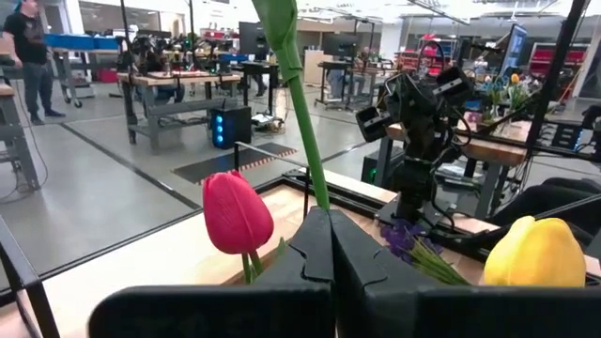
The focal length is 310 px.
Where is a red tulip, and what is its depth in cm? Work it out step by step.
Pixel: (238, 211)
Edges: (205, 178), (258, 249)
Apparent span = √((258 - 205)² + (249 - 178)²) = 89 px
Physical span ≈ 4.8 cm
Distance = focal length · physical span / apparent span = 310 · 4.8 / 89 = 16.7 cm
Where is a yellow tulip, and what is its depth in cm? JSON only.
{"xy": [535, 253], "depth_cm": 13.4}
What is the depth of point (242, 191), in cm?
16.2
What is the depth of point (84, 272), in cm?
46.4
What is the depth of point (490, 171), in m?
1.464
